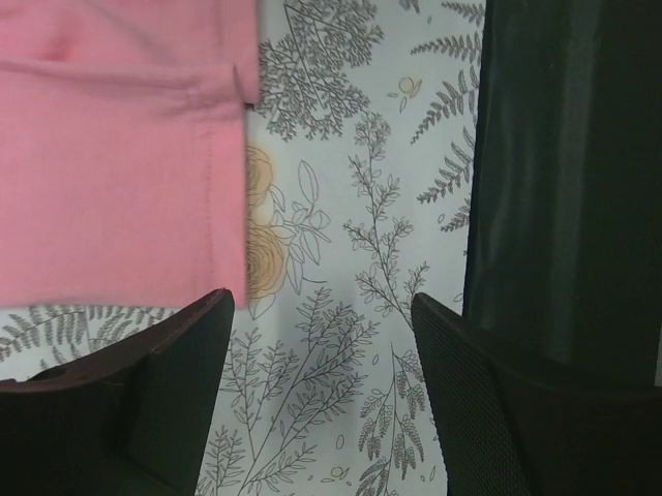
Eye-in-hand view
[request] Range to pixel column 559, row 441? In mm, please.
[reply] 54
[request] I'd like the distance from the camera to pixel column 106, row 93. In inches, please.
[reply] 7.0
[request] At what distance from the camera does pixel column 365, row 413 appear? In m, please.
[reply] 0.210
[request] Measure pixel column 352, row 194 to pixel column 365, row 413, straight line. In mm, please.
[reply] 113
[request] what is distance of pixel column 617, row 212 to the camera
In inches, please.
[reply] 8.8
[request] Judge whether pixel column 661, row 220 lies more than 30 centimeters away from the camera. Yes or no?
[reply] No
